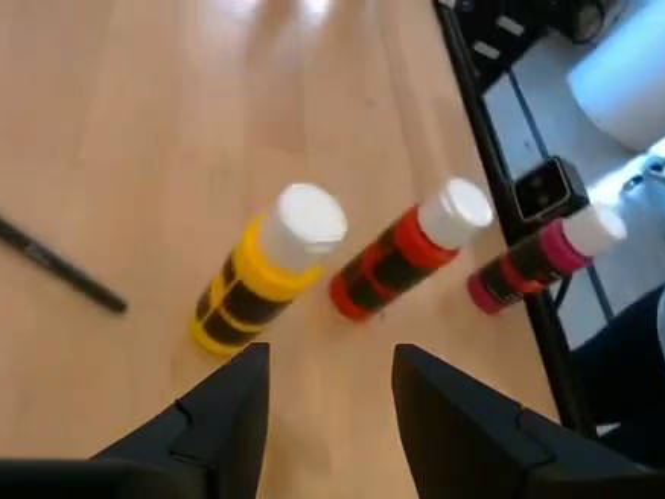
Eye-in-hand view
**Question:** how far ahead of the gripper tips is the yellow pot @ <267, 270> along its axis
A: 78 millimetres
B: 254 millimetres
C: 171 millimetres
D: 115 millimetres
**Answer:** A: 78 millimetres

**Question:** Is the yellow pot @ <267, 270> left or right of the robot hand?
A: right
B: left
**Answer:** B: left

